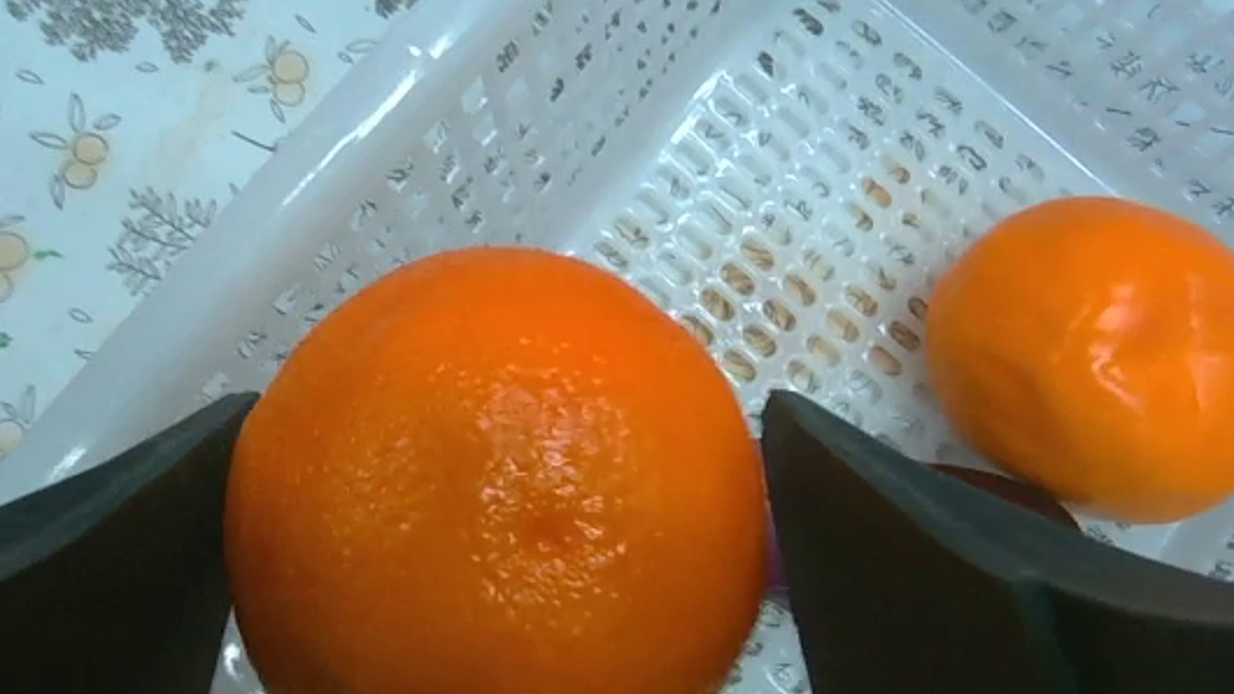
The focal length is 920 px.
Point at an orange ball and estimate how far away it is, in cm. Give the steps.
Position in the image: (1095, 334)
Endpoints: (1095, 199), (1095, 511)
Size in the image = 511 - 199 = 312 px
Physical size ≈ 7.7 cm
Depth = focal length · physical size / size in the image = 920 · 7.7 / 312 = 22.7 cm
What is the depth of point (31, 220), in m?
0.25
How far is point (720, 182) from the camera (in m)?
0.27
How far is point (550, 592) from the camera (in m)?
0.10
